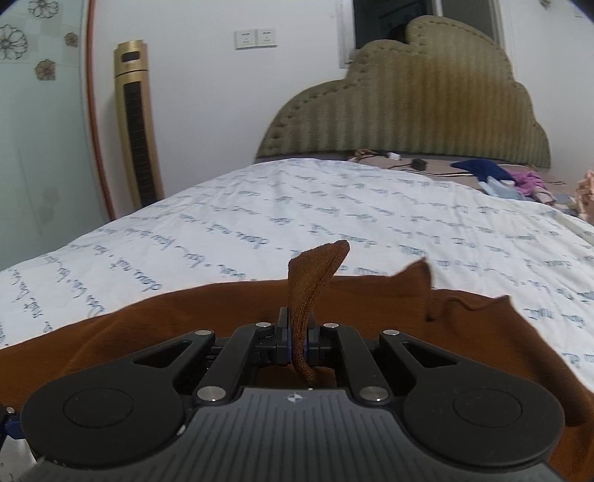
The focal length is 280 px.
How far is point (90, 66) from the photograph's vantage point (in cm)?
77.0

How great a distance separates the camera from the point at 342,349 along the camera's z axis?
0.079 m

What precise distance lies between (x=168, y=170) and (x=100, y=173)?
1.169ft

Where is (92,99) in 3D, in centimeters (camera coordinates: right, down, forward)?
(-90.8, -67.0, 85.4)

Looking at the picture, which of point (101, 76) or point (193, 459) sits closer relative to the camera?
point (193, 459)

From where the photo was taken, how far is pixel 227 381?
0.061 m

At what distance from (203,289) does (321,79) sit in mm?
1118

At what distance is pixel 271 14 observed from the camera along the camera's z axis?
857 mm

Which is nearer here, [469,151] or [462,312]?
[462,312]

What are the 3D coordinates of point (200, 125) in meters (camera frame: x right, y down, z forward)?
(-0.397, -0.517, 1.041)

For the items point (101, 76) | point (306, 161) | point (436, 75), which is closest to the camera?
point (306, 161)

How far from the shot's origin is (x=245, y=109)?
1.046m

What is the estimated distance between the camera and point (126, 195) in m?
1.107

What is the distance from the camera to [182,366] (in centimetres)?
6.5

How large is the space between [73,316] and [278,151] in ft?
3.379

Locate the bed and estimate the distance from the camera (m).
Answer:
[259, 207], 0.448 m

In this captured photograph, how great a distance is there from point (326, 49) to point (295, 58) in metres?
0.150

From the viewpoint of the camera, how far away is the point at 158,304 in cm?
22.5
